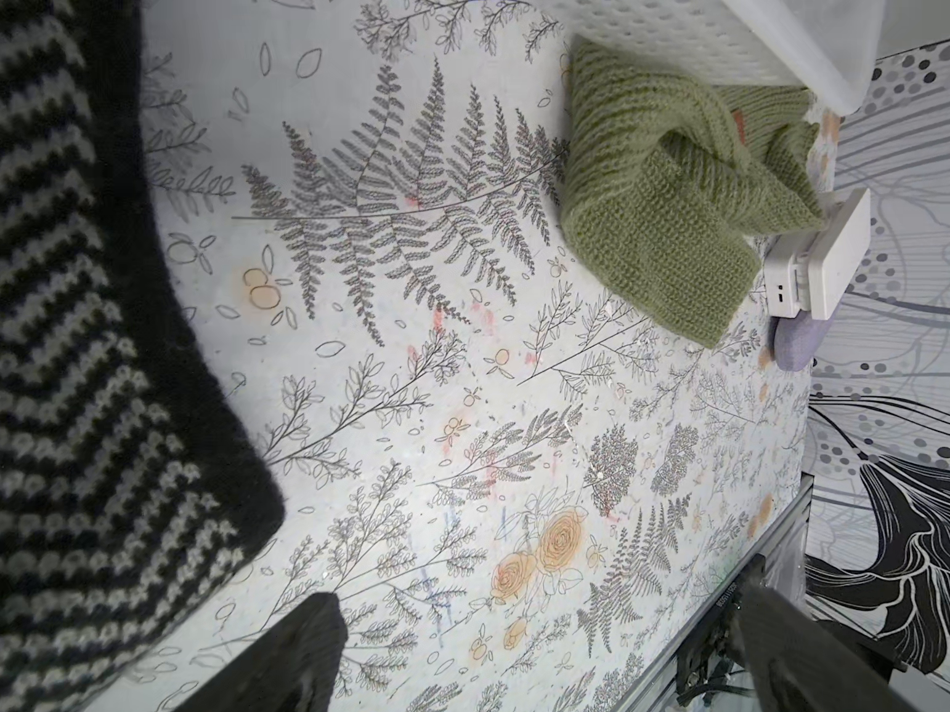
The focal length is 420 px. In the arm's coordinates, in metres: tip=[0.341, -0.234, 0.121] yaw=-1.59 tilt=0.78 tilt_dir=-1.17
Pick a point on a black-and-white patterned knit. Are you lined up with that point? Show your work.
Black-and-white patterned knit: at (110, 498)
Spot straight below the gripper: (358, 463)
Gap right in the picture ≈ -0.069 m
Gap up in the picture ≈ 0.021 m, after correcting for the viewing angle (in raw pixels, the point is below the landing spot)
Picture right, in the arm's axes = (cos(yaw), sin(yaw)) = (cos(-1.59), sin(-1.59)) = (-0.019, -1.000)
Picture up, in the arm's axes = (-sin(yaw), cos(yaw)) = (1.000, -0.019)
Move = gap right · picture right + gap up · picture up = -0.069 · (-0.019, -1.000) + 0.021 · (1.000, -0.019) = (0.022, 0.069) m
Target = tip + move = (0.341, -0.234) + (0.022, 0.069) = (0.363, -0.165) m
Distance to move = √(0.022² + 0.069²) = 0.072 m
Lined up (within 0.02 m)? 0.072 ≥ 0.02, so no
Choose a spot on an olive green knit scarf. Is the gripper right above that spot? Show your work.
Olive green knit scarf: at (685, 173)
Spot straight below the gripper: (358, 463)
Gap right in the picture ≈ 0.191 m
Gap up in the picture ≈ 0.133 m
Picture right, in the arm's axes = (cos(yaw), sin(yaw)) = (cos(-1.59), sin(-1.59)) = (-0.019, -1.000)
Picture up, in the arm's axes = (-sin(yaw), cos(yaw)) = (1.000, -0.019)
Move = gap right · picture right + gap up · picture up = 0.191 · (-0.019, -1.000) + 0.133 · (1.000, -0.019) = (0.129, -0.194) m
Target = tip + move = (0.341, -0.234) + (0.129, -0.194) = (0.470, -0.428) m
Distance to move = √(0.129² + (-0.194)²) = 0.233 m
Lined up (within 0.02 m)? 0.233 ≥ 0.02, so no
